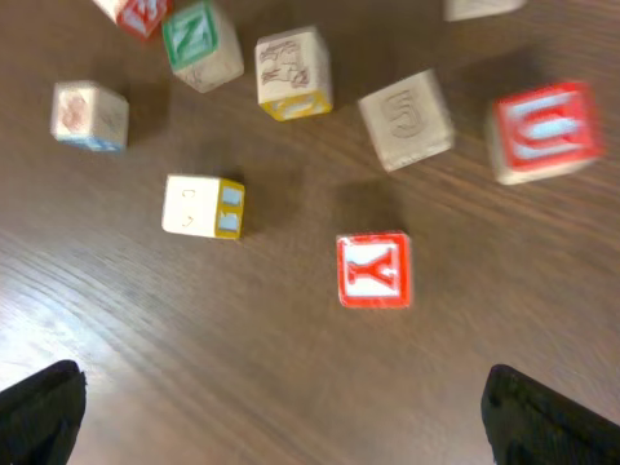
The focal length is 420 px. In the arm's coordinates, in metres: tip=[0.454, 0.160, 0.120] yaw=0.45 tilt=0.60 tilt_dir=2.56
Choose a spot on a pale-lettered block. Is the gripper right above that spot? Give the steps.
Pale-lettered block: at (404, 111)
Going straight down, the gripper lands at: (364, 317)
Gap right in the image ≈ 0.023 m
Gap up in the image ≈ 0.093 m
Image right, in the arm's axes = (cos(yaw), sin(yaw)) = (cos(0.45), sin(0.45)) = (0.900, 0.435)
Image up, in the arm's axes = (-sin(yaw), cos(yaw)) = (-0.435, 0.900)
Move = gap right × image right + gap up × image up = 0.023 × (0.900, 0.435) + 0.093 × (-0.435, 0.900) = (-0.020, 0.094) m
New position = tip + move = (0.454, 0.160) + (-0.020, 0.094) = (0.434, 0.254) m
Distance to move = √((-0.020)² + 0.094²) = 0.096 m
Lined up (within 0.02 m)? 0.096 ≥ 0.02, so no
